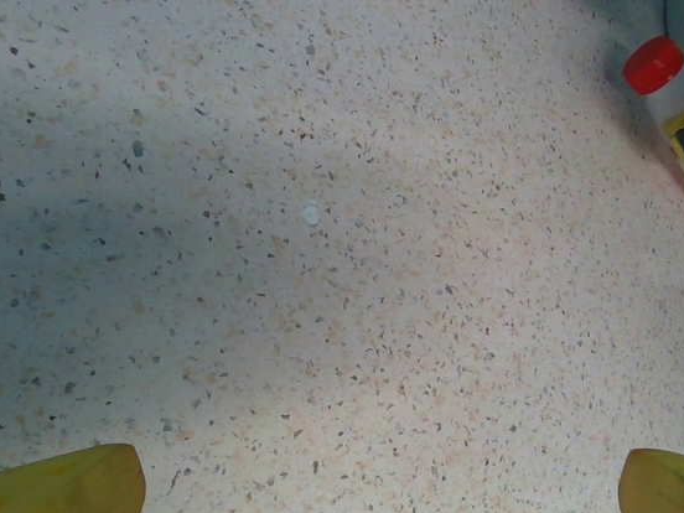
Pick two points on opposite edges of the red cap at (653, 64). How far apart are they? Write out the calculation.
Actual size: about 2.8 cm
Edge pixels: (638, 49), (668, 80)
Size in pixels = sqrt((668 - 638)^2 + (80 - 49)^2) = 43 px
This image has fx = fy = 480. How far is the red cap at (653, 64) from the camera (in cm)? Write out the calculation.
Depth = focal length * actual size / size in pixels = 480 * 2.8 / 43 = 31.3 cm
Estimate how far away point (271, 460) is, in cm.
16.5
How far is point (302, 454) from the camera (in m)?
0.172
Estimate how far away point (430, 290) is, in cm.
21.4
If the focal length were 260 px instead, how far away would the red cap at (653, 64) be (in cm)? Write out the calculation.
Depth = focal length * actual size / size in pixels = 260 * 2.8 / 43 = 16.9 cm
